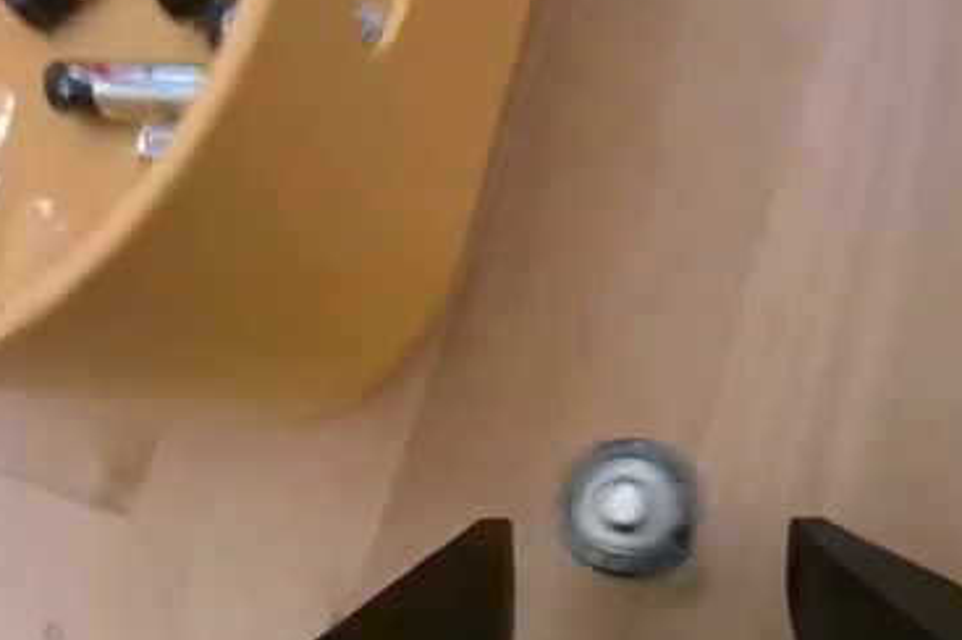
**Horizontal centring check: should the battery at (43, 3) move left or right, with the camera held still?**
Right.

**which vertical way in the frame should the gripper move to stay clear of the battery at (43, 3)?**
Down.

